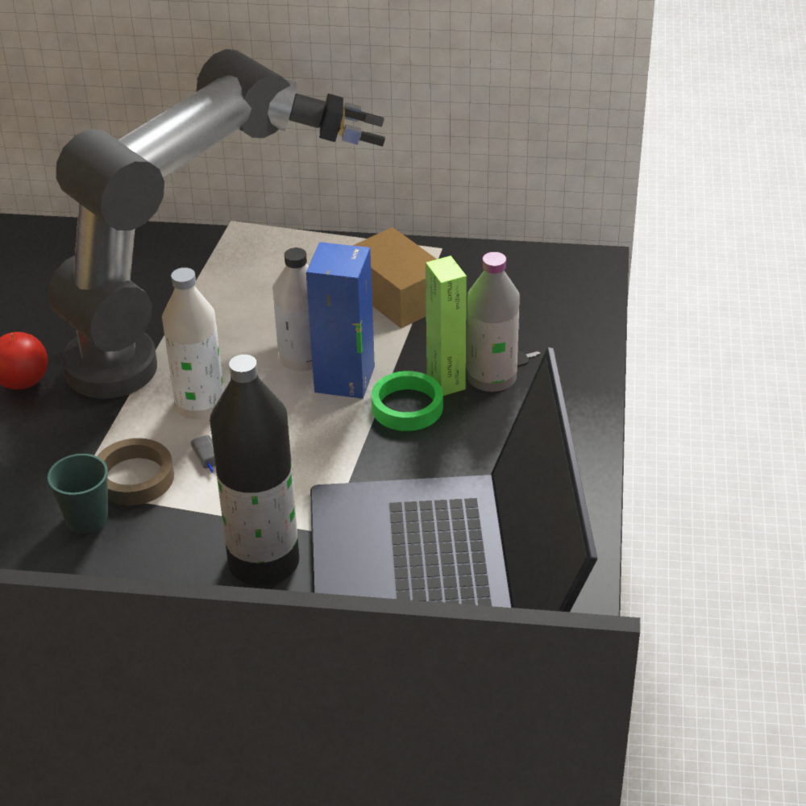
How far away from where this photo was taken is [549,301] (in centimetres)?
238.2

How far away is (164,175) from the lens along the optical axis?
216.3 centimetres

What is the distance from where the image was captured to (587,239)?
262.3cm

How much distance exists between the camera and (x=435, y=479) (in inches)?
82.02

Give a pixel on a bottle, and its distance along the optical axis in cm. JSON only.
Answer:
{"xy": [492, 327], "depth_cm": 215.9}

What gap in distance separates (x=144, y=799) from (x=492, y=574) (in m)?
0.492

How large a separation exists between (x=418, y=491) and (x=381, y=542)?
3.95 inches

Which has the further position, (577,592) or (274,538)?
(274,538)

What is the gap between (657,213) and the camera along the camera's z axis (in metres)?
3.763

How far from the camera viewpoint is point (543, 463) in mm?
1893

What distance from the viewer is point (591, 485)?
2087 millimetres

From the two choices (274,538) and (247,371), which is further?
(274,538)

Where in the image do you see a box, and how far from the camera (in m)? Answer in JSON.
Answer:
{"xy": [446, 324], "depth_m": 2.147}

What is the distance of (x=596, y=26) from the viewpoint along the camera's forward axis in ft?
7.799

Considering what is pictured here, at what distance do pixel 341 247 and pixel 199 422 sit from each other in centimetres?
30.5

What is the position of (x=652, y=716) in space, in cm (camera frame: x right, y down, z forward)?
(40.8, 51.2, 266.5)

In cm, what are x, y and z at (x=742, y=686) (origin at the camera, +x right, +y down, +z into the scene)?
(56.5, 47.1, 270.9)

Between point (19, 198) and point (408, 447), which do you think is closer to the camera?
point (408, 447)

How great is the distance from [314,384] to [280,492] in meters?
0.368
